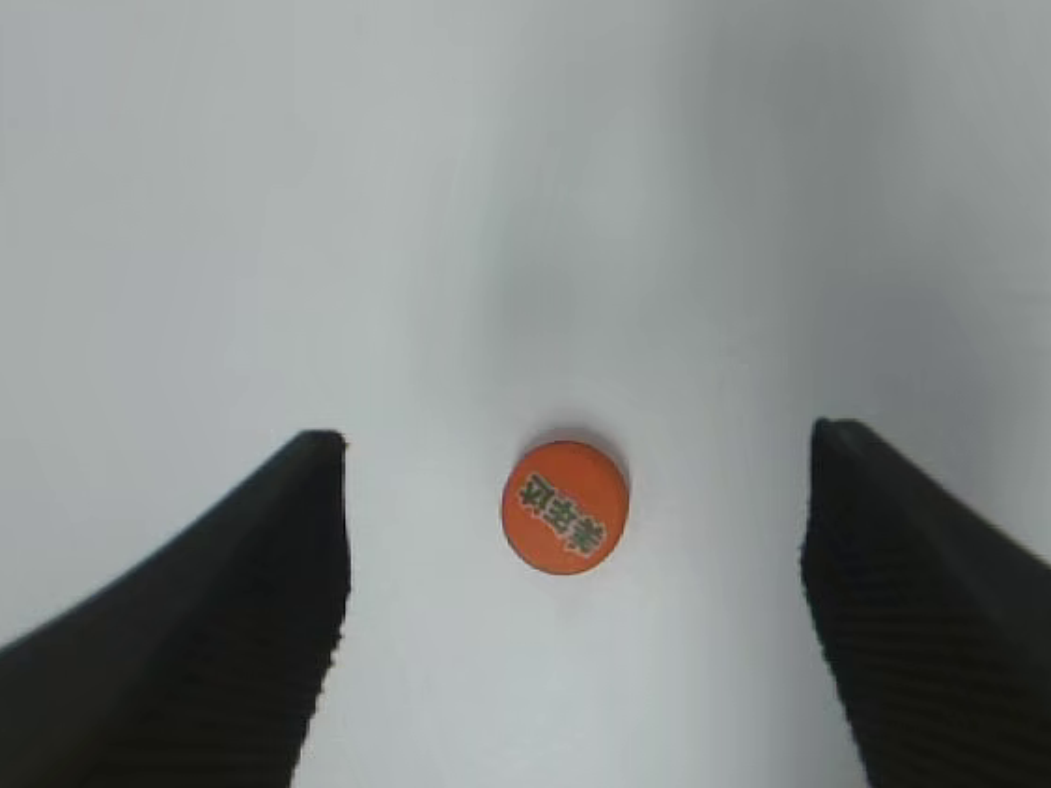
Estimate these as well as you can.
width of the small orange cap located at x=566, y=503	2.7 centimeters
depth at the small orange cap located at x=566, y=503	19.8 centimeters
